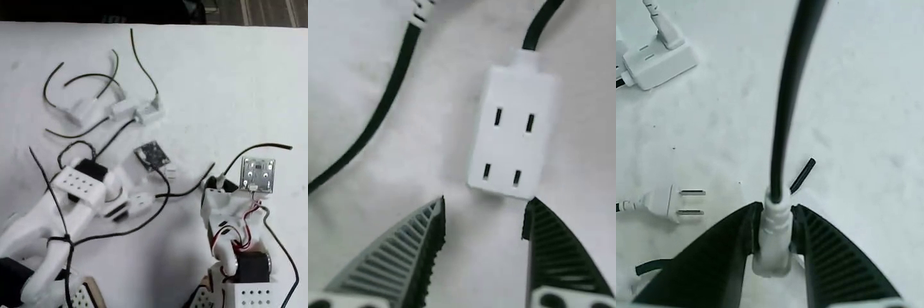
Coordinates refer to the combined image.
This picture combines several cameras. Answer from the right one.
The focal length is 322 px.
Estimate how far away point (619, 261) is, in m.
0.192
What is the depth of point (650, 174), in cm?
21.4
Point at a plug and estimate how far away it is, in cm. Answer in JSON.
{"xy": [771, 247], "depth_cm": 12.8}
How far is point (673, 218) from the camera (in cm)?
19.2
